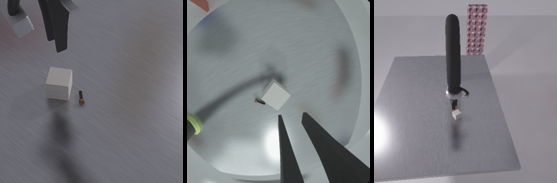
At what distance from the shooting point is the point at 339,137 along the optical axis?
288mm

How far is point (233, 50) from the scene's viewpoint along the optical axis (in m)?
0.150

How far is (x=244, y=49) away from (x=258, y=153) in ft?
1.143

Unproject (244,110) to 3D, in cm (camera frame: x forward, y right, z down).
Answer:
(19.4, -8.6, 4.7)

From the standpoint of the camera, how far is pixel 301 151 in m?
0.272

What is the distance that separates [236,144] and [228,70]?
0.853 feet

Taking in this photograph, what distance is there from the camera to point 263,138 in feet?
0.751

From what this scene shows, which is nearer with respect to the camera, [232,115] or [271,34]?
[271,34]

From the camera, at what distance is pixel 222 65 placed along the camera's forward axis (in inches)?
6.15

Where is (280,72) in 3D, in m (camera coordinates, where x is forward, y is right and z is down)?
(0.177, 0.005, -0.041)

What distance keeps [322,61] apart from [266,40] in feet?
0.469

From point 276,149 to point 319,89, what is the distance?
0.249m

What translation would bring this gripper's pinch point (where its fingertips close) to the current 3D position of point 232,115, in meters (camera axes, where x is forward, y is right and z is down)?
(0.098, -0.141, 0.034)

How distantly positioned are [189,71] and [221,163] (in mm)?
538

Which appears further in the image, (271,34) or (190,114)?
(190,114)

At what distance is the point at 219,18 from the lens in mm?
115

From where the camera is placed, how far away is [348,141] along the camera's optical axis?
1.089 ft

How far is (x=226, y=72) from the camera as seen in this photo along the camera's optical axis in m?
0.163

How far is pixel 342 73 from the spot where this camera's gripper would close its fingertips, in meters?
0.219

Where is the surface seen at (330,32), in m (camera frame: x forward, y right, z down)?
(0.157, 0.147, -0.159)

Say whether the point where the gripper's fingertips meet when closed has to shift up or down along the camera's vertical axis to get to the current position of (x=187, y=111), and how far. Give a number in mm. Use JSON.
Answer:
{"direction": "down", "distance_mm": 48}

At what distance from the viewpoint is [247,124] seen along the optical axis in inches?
8.18

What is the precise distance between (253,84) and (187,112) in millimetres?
320

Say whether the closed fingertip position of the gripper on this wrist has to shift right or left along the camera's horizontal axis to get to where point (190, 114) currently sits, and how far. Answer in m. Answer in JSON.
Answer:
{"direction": "left", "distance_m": 0.352}
